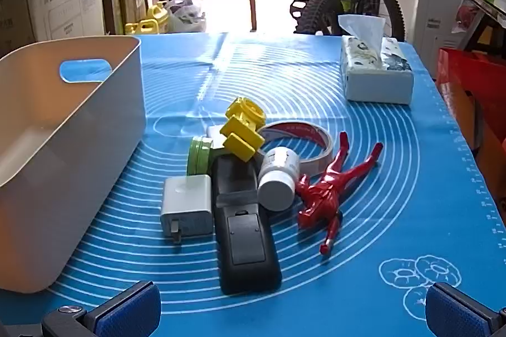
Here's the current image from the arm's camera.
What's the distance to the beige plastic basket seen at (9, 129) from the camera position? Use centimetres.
42.1 cm
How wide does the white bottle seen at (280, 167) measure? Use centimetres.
3.2 cm
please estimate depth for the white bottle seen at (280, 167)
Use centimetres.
36.4 cm
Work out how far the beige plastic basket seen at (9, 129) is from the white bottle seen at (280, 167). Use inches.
13.9 in
